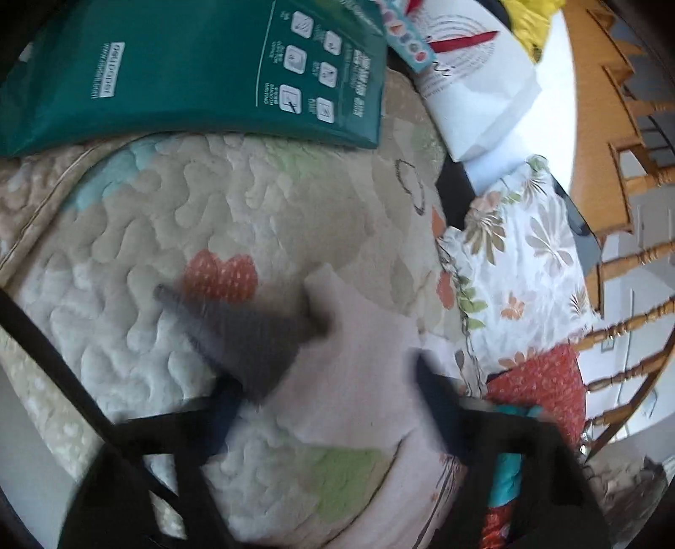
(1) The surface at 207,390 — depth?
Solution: 0.105 m
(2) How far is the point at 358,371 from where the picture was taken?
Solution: 0.198 m
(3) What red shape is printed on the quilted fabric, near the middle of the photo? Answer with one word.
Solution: Heart
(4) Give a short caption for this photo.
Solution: Gripper above cloth on a quilt
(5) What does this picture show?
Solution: A tilted, close view from a gripper of a pale quilted cover with grey and light pink cloth on it, a green package at the top, and more fabrics and wooden spindles on the right.
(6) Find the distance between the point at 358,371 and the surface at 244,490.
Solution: 0.125 m
